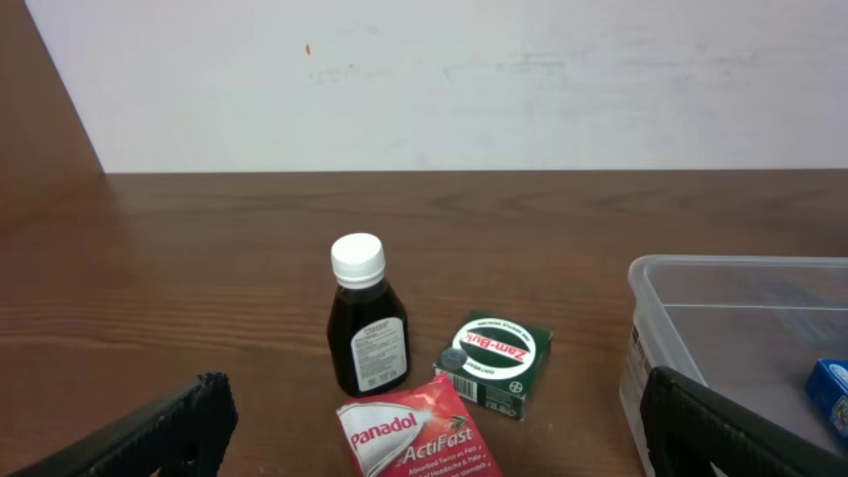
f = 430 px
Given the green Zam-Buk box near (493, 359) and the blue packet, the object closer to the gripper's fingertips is the green Zam-Buk box.
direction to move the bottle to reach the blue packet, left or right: right
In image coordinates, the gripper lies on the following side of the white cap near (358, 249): right.
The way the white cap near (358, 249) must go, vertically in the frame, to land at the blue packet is down.
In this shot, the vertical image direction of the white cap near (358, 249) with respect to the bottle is up.
